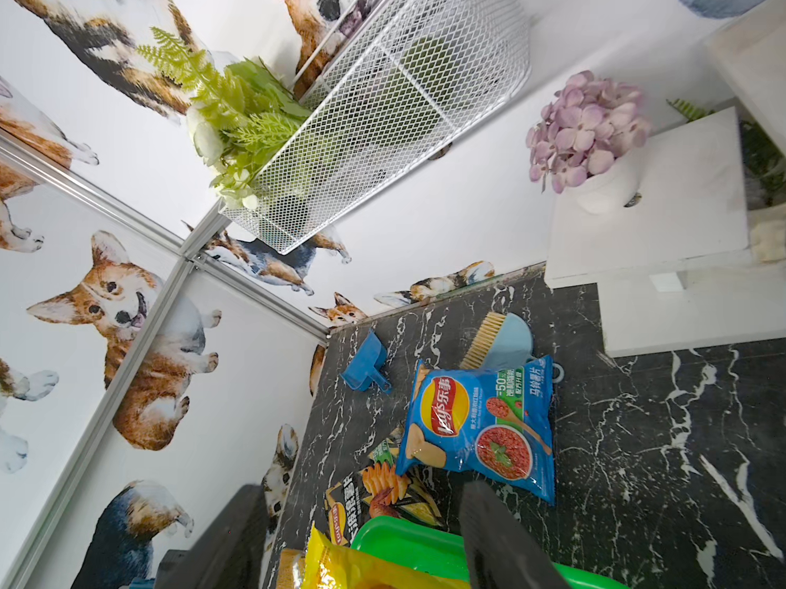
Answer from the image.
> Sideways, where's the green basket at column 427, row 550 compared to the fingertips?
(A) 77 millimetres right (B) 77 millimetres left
(A) 77 millimetres right
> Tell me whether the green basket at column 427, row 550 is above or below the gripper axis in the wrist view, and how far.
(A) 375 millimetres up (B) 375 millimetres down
(B) 375 millimetres down
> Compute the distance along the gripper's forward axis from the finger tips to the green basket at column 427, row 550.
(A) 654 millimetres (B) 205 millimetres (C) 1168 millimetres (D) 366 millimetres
(B) 205 millimetres
